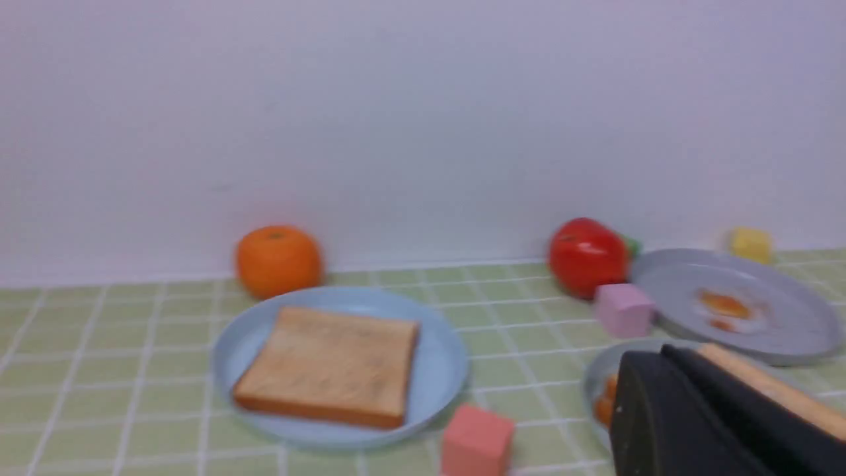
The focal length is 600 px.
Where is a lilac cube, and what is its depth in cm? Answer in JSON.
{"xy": [624, 306], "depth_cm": 51.3}
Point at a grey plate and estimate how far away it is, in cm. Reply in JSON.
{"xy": [788, 334], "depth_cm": 53.9}
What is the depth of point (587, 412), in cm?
41.5
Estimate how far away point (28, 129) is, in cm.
48.8
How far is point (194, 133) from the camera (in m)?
0.518
